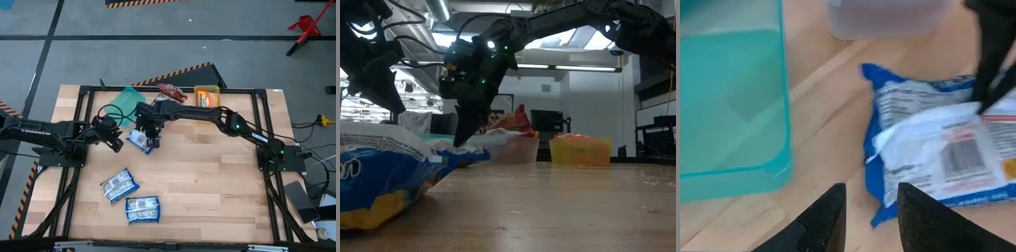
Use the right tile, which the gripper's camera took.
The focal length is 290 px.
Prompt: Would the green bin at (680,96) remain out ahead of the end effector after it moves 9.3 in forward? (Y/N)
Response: N

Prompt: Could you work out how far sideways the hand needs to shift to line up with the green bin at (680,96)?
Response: left by 6.0 in

